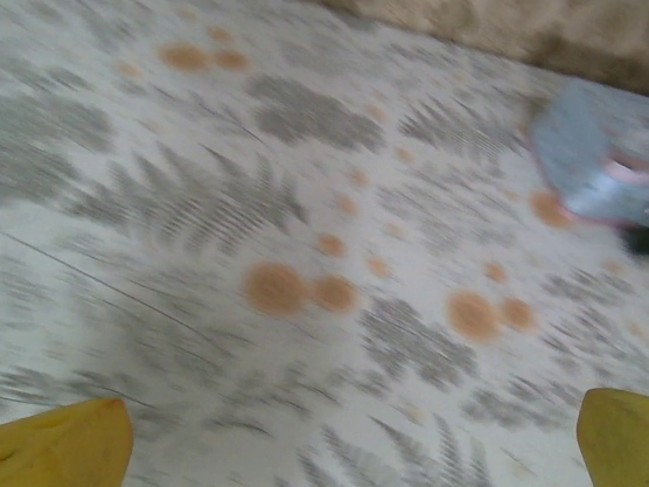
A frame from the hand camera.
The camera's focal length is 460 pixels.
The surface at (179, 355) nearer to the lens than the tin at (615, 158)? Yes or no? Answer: Yes.
